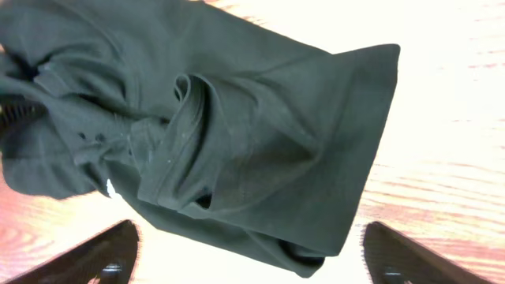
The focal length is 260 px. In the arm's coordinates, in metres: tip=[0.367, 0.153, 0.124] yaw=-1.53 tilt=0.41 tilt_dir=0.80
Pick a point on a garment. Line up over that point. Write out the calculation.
Garment: pixel (209, 113)
Going straight down, the gripper lands at: (292, 165)
Gap right in the picture ~ -0.069 m
Gap up in the picture ~ 0.041 m
Picture right, in the arm's axes = (cos(yaw), sin(yaw)) = (cos(-1.53), sin(-1.53)) = (0.041, -0.999)
Picture up, in the arm's axes = (-sin(yaw), cos(yaw)) = (0.999, 0.041)
Move = gap right * picture right + gap up * picture up = -0.069 * (0.041, -0.999) + 0.041 * (0.999, 0.041) = (0.038, 0.071) m
New position = tip + move = (0.367, 0.153) + (0.038, 0.071) = (0.405, 0.224) m
Length of the move = sqrt(0.038**2 + 0.071**2) = 0.081 m
Lined up before moving (within 0.02 m)? 0.081 >= 0.02, so no
